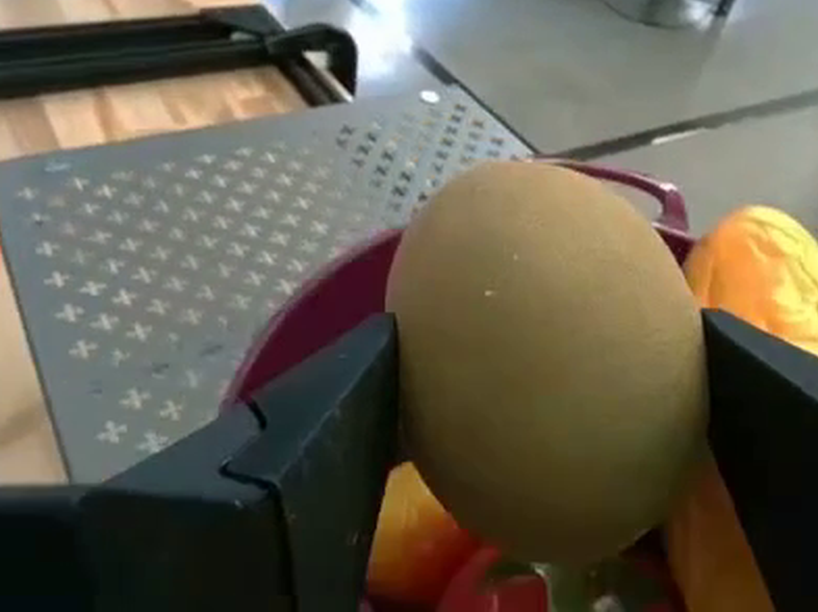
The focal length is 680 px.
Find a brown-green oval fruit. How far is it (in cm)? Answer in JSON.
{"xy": [544, 352], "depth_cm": 8.5}
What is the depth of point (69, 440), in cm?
18.0
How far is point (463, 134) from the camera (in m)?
0.33
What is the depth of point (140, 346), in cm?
20.6
